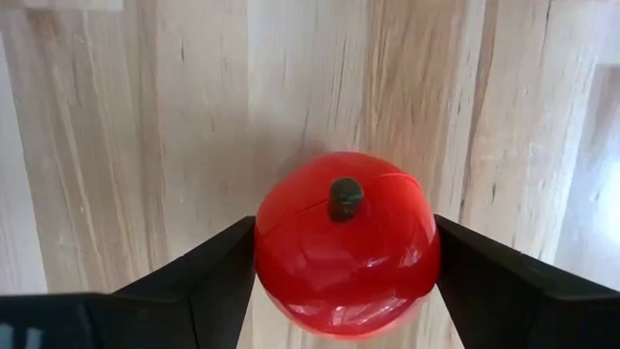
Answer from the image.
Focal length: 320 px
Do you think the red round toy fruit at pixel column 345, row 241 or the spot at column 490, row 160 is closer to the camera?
the red round toy fruit at pixel column 345, row 241
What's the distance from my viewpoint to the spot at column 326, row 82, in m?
approximately 0.121 metres
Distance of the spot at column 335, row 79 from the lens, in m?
approximately 0.121 metres
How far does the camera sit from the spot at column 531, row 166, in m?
approximately 0.130 metres
